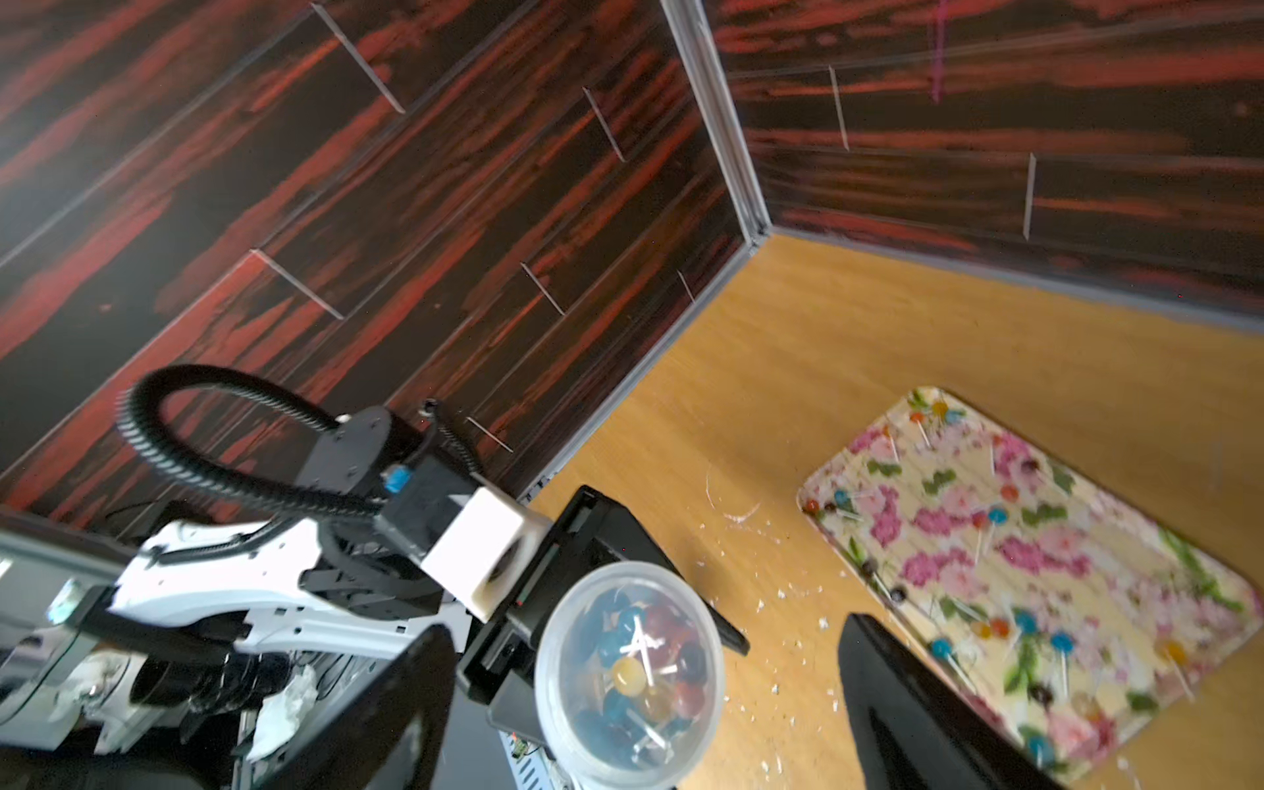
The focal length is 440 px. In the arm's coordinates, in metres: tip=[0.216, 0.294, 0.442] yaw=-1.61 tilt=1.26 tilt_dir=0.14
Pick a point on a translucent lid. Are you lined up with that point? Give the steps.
Translucent lid: at (629, 662)
Where the gripper would land if it went straight down: (719, 690)
Offset right in the picture ≈ -0.025 m
Offset up in the picture ≈ 0.008 m
Picture right, in the arm's axes = (cos(yaw), sin(yaw)) = (cos(-1.61), sin(-1.61)) = (-0.039, -0.999)
Picture up, in the arm's axes = (-sin(yaw), cos(yaw)) = (0.999, -0.039)
Move = offset right × picture right + offset up × picture up = -0.025 × (-0.039, -0.999) + 0.008 × (0.999, -0.039) = (0.009, 0.025) m
New position = tip + move = (0.216, 0.294) + (0.009, 0.025) = (0.225, 0.319) m
Distance to move = √(0.009² + 0.025²) = 0.027 m
Lined up (within 0.02 m)? 0.027 ≥ 0.02, so no
